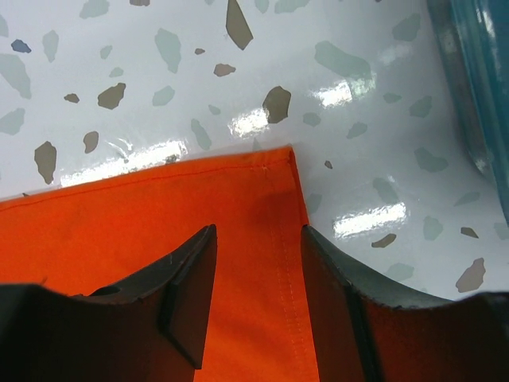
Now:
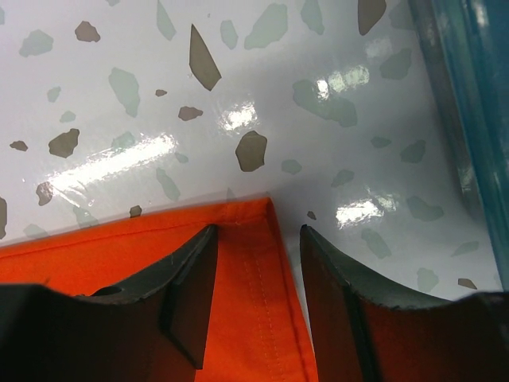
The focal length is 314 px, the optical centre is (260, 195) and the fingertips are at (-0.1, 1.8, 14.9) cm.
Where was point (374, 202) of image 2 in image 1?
[384, 153]
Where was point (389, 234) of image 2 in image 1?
[398, 183]
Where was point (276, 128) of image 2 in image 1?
[299, 84]
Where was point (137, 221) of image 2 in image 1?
[172, 167]
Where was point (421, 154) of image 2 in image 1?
[428, 109]
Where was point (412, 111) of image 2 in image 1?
[420, 70]
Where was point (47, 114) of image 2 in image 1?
[98, 70]
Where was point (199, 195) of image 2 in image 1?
[228, 144]
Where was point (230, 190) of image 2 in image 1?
[256, 140]
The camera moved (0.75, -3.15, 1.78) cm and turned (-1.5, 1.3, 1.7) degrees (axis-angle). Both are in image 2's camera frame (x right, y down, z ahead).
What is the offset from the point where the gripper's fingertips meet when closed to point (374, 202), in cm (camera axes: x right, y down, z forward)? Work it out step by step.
Same point in image 1: (384, 153)
Lens distortion: small
Corrected for the turn = (384, 153) rotated by (1.5, -1.3, -1.7) degrees = (375, 141)
Parallax in y = 141 - 202 = -61 px
Pixels from centre = 141 - 195 = -54 px
Depth = (focal length * move down - pixels from centre * move ahead) / parallax = (314 * (-3.15) - (-54) * 1.78) / (-61) = (-989.1 - (-96.12)) / (-61) = -892.98 / (-61) = 14.6 cm
Right of the camera = (x - centre x) * depth / focal length = (374 - 260) * 14.6 / 314 = 5.3 cm
Down from the camera = (y - centre y) * depth / focal length = (202 - 195) * 14.6 / 314 = 0.3 cm
From the fingertips = (right, down, depth) - fingertips = (5.3, 0.3, 14.6) - (-0.1, 1.8, 14.9) = (5.4, -1.5, -0.3) cm
Between the fingers? no
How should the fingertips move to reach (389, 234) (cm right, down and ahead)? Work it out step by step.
Same point in image 1: (398, 183)
Lens distortion: small
Corrected for the turn = (398, 183) rotated by (1.5, -1.3, -1.7) degrees = (389, 171)
Parallax in y = 171 - 234 = -63 px
Pixels from centre = 171 - 195 = -24 px
Depth = (focal length * move down - pixels from centre * move ahead) / parallax = (314 * (-3.15) - (-24) * 1.78) / (-63) = (-989.1 - (-42.72)) / (-63) = -946.38 / (-63) = 15.0 cm
Right of the camera = (x - centre x) * depth / focal length = (389 - 260) * 15.0 / 314 = 6.2 cm
Down from the camera = (y - centre y) * depth / focal length = (234 - 195) * 15.0 / 314 = 1.9 cm
From the fingertips = (right, down, depth) - fingertips = (6.2, 1.9, 15.0) - (-0.1, 1.8, 14.9) = (6.3, 0.1, 0.1) cm
Between the fingers? no
